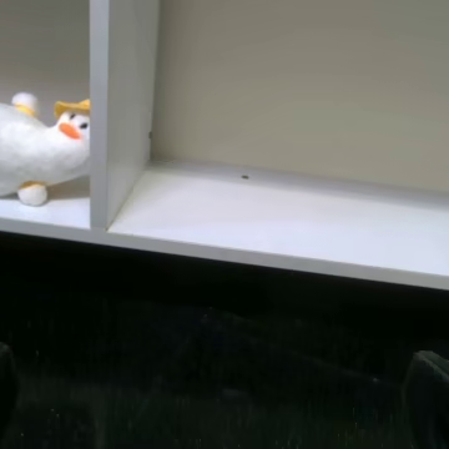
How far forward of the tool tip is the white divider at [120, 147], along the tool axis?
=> Around 9 inches.
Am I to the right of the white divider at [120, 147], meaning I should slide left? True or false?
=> True.
